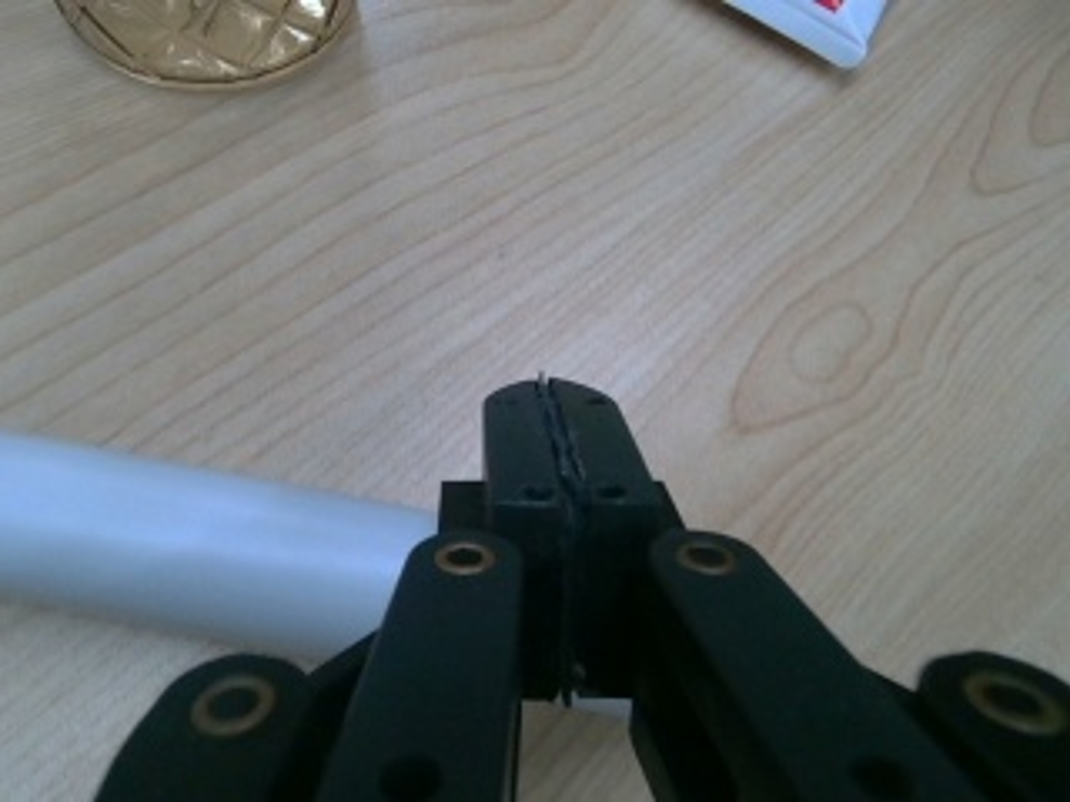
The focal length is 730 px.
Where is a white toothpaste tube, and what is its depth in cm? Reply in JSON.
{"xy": [245, 559], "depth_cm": 9.4}
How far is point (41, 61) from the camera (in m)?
0.166
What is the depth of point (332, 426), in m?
0.136
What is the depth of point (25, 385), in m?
0.134
